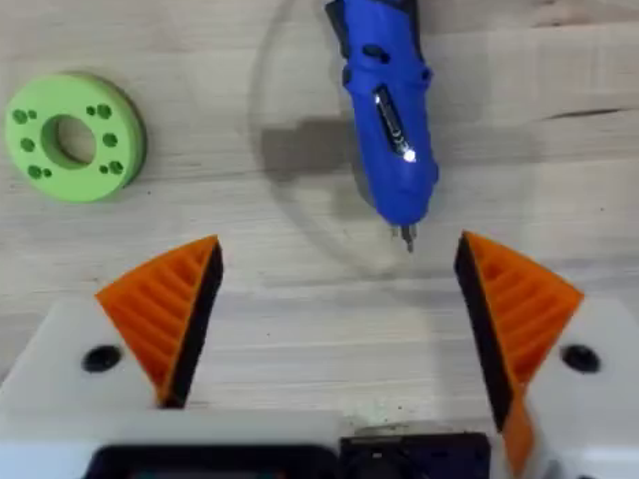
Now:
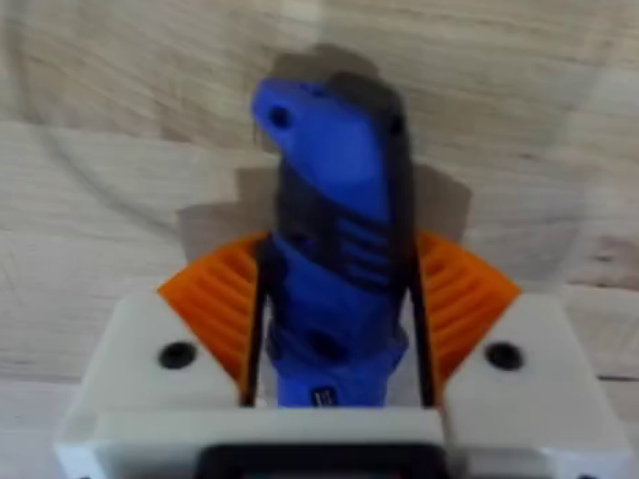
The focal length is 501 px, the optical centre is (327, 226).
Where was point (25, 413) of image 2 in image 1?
[196, 214]
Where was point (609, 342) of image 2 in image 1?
[582, 76]
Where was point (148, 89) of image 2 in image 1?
out of view
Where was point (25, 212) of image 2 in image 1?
[198, 39]
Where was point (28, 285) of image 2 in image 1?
[199, 95]
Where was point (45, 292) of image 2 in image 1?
[209, 98]
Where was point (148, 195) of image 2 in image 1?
[263, 12]
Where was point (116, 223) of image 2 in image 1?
[247, 36]
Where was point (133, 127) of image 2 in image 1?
out of view
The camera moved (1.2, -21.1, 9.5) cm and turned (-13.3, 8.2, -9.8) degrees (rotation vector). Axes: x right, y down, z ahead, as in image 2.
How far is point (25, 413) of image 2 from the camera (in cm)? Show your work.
Match in image 1: (196, 214)
Lens distortion: small
Without the rotation = (196, 214) rotated by (13.3, -8.2, 9.8) degrees = (124, 60)
Disparity in y = 60 − 413 = -353 px
Pixels from centre = 60 − 226 = -166 px
Depth = (focal length × move down − pixels from centre × move ahead) / disparity = (501 × (-21.1) − (-166) × 9.5) / (-353) = (-10571.1 − (-1577)) / (-353) = -8994.1 / (-353) = 25.5 cm
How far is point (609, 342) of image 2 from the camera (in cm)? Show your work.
Match in image 1: (582, 76)
Lens distortion: small
Without the rotation = (582, 76) rotated by (13.3, -8.2, 9.8) degrees = (547, -4)
Disparity in y = -4 − 342 = -346 px
Pixels from centre = -4 − 226 = -230 px
Depth = (focal length × move down − pixels from centre × move ahead) / disparity = (501 × (-21.1) − (-230) × 9.5) / (-346) = (-10571.1 − (-2185)) / (-346) = -8386.1 / (-346) = 24.2 cm
